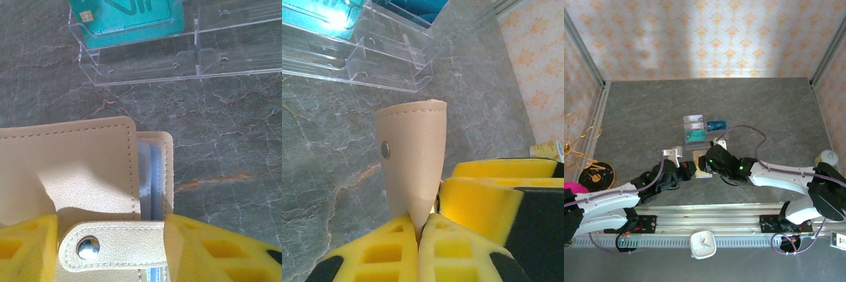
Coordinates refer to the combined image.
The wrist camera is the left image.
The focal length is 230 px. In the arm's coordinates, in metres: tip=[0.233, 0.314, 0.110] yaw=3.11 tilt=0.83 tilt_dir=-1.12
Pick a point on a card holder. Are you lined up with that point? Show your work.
Card holder: pixel (61, 170)
Going straight down, the gripper lands at: (112, 225)
Offset right in the picture ≈ -0.014 m
Offset up in the picture ≈ 0.021 m
Picture right, in the arm's axes = (cos(yaw), sin(yaw)) = (cos(3.11), sin(3.11)) = (-1.000, 0.032)
Picture up, in the arm's axes = (-sin(yaw), cos(yaw)) = (-0.032, -1.000)
Move = offset right × picture right + offset up × picture up = -0.014 × (-1.000, 0.032) + 0.021 × (-0.032, -1.000) = (0.013, -0.021) m
Goal = tip + move = (0.233, 0.314) + (0.013, -0.021) = (0.246, 0.293) m
Length of the move = √(0.013² + (-0.021)²) = 0.025 m
Lined up (within 0.02 m)? 0.025 ≥ 0.02, so no
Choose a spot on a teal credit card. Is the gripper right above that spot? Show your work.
Teal credit card: pixel (126, 18)
Going straight down, the gripper lands at: (112, 225)
Offset right in the picture ≈ -0.012 m (measured parallel to the ground, though from here the point appears right of the landing spot)
Offset up in the picture ≈ 0.148 m
Picture right, in the arm's axes = (cos(yaw), sin(yaw)) = (cos(3.11), sin(3.11)) = (-1.000, 0.032)
Picture up, in the arm's axes = (-sin(yaw), cos(yaw)) = (-0.032, -1.000)
Move = offset right × picture right + offset up × picture up = -0.012 × (-1.000, 0.032) + 0.148 × (-0.032, -1.000) = (0.007, -0.148) m
Goal = tip + move = (0.233, 0.314) + (0.007, -0.148) = (0.240, 0.166) m
Length of the move = √(0.007² + (-0.148)²) = 0.148 m
Lined up (within 0.02 m)? 0.148 ≥ 0.02, so no
